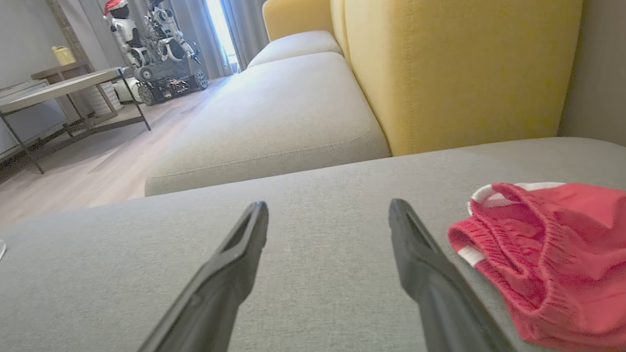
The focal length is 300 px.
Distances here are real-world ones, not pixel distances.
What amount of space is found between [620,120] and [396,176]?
375 mm

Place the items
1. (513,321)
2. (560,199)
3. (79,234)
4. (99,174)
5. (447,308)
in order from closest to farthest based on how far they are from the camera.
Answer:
(447,308) → (513,321) → (560,199) → (79,234) → (99,174)

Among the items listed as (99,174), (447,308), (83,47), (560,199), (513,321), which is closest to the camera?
(447,308)

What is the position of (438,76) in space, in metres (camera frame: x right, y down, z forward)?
(0.213, -0.169, 0.506)

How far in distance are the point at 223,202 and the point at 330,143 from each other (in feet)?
0.955

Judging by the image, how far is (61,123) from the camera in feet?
8.305

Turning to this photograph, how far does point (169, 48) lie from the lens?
325.1 centimetres

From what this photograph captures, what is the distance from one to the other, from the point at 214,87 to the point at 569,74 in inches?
130.11

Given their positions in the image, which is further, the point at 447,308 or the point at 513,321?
the point at 513,321

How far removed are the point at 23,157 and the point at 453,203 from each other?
3.345m

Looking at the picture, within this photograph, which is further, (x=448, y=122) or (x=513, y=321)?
(x=448, y=122)

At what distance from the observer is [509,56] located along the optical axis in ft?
1.581

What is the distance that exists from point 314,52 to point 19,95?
84.74 inches

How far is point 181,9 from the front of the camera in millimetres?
3441

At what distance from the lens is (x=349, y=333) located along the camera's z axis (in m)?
0.217

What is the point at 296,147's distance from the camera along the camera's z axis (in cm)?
64.6

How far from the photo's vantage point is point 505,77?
49.8 cm

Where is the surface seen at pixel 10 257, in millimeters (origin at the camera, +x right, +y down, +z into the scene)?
(-439, 118, 428)

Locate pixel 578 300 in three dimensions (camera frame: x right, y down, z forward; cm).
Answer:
(16.6, 7.8, 17.5)

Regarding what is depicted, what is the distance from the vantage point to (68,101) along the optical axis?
262.7 cm

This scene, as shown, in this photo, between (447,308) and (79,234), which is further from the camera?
(79,234)

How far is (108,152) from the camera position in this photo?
2079mm

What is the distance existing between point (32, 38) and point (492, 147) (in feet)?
12.658
